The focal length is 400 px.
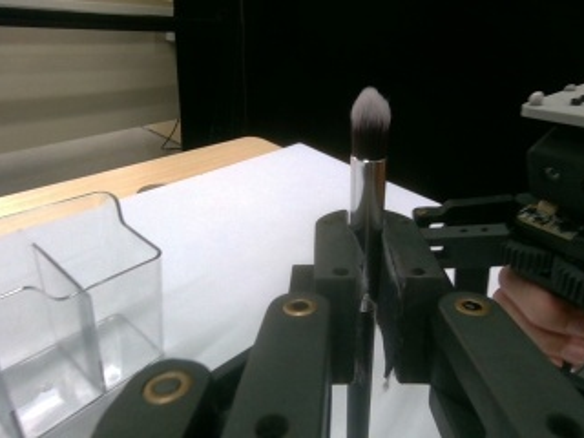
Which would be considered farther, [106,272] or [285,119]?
[285,119]

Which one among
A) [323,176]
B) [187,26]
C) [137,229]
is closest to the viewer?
[137,229]

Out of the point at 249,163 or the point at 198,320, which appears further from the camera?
the point at 249,163

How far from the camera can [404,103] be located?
3.358 feet

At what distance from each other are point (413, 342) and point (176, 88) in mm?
1875

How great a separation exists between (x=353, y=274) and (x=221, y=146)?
1.952 ft

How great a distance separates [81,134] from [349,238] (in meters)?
1.673

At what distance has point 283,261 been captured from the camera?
1.243 feet

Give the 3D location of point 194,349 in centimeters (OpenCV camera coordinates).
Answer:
(-6.7, 9.1, 28.1)

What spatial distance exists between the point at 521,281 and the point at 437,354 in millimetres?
137

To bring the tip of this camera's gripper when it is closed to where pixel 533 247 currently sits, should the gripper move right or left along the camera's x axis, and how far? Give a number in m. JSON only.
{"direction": "right", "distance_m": 0.094}

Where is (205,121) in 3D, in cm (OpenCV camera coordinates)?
(-30.4, -34.7, 143.7)

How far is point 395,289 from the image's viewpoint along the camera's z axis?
0.077 m

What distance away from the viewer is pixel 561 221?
6.67 inches

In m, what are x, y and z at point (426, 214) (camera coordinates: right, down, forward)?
(0.073, -0.002, 0.209)

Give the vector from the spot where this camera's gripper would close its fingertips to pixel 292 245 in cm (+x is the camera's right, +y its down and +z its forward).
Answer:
(-1.8, 1.9, 29.2)

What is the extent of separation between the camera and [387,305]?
0.084m

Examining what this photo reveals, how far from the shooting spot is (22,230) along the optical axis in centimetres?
22.5

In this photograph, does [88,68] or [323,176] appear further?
[88,68]

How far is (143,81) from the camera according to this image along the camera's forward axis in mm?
1637

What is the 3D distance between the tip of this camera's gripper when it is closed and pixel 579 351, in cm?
13.5

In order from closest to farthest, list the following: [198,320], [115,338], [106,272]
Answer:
[115,338]
[106,272]
[198,320]

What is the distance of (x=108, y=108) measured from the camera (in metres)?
1.570

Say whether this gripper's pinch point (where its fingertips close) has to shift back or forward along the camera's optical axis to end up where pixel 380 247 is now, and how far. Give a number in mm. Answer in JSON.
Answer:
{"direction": "back", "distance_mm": 21}

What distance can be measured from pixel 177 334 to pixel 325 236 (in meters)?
0.232

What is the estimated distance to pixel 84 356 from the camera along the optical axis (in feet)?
0.718

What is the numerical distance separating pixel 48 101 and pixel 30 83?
0.077 m
